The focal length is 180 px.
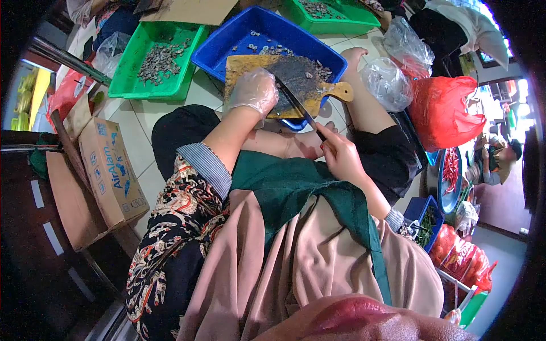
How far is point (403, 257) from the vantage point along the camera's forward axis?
15.2 centimetres

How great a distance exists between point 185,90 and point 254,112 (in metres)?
0.336

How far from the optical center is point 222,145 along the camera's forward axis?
1.014 feet

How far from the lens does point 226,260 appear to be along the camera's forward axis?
13.8 cm

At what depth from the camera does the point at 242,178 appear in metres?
0.392

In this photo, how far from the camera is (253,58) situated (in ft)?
1.286

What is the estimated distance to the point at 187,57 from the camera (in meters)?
0.389

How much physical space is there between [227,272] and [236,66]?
1.449 feet

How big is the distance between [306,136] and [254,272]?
0.439 m

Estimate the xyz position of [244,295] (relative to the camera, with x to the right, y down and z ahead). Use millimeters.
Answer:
(-21, 105, 117)

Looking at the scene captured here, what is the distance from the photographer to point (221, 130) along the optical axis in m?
0.310

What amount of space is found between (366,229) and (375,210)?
0.477ft

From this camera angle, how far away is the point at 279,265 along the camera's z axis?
0.158m

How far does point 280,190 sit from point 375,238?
16.0cm

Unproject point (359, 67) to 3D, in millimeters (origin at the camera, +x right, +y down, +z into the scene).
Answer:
(379, -425, 573)

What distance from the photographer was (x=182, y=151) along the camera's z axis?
30.3 cm

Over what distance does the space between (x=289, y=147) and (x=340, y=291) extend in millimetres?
395

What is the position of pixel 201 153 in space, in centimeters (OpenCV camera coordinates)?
(-12.2, -2.9, 30.0)
